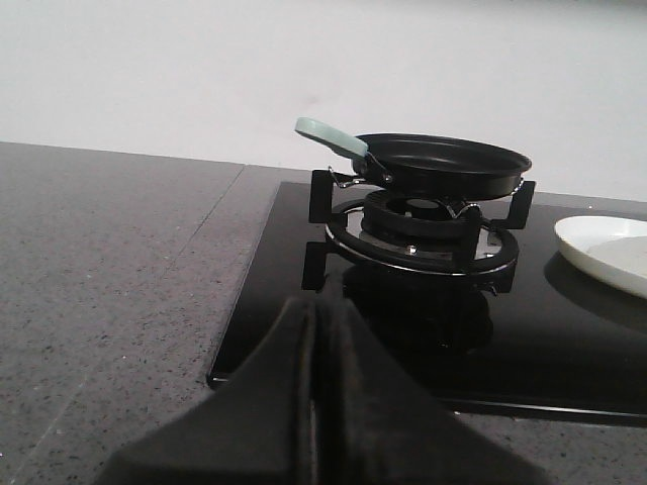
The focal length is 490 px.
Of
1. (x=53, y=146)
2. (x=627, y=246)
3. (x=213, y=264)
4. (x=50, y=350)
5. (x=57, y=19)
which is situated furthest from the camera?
(x=53, y=146)

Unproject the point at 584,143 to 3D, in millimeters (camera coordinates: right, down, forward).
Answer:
(374, -110, 718)

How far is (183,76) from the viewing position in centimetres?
68.9

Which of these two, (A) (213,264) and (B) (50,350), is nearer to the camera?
(B) (50,350)

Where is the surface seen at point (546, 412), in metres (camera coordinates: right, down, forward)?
(0.114, 0.099, 0.256)

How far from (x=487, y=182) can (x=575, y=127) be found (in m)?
0.409

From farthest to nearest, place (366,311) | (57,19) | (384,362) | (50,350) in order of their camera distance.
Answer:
(57,19) → (366,311) → (50,350) → (384,362)

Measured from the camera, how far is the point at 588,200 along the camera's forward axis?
28.19 inches

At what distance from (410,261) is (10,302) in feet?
0.920

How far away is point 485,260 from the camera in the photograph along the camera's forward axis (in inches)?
16.56

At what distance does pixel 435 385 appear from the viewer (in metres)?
0.265

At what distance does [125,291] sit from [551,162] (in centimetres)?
62.0

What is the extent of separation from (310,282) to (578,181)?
541mm

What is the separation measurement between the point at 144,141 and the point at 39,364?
0.510m

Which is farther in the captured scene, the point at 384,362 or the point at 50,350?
the point at 50,350

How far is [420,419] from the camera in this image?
2.57 inches

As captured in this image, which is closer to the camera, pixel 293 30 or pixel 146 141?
pixel 293 30

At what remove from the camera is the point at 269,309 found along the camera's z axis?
0.326 meters

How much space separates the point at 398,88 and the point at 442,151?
21.2cm

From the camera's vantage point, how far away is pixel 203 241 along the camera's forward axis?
0.436 metres

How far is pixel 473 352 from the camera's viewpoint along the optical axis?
0.299 m

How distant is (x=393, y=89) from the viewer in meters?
0.694

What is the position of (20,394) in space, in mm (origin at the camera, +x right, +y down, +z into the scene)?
(-144, 83, 238)
